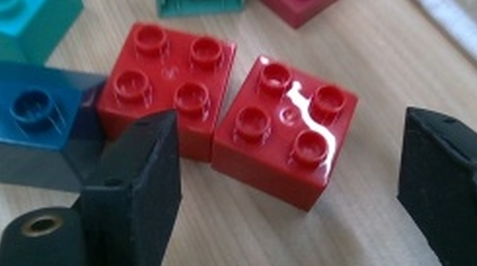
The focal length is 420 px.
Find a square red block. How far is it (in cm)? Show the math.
Pixel: (283, 125)
Edge pixels: (257, 186), (309, 75)
Apparent size = √((309 − 257)² + (186 − 75)²) = 123 px
True size ≈ 3.4 cm
Distance = focal length × true size ÷ apparent size = 420 × 3.4 ÷ 123 = 11.6 cm
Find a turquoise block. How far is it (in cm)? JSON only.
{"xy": [0, 4], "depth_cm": 12.3}
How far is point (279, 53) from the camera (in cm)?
15.0
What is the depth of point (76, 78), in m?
0.110
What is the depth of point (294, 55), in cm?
15.0
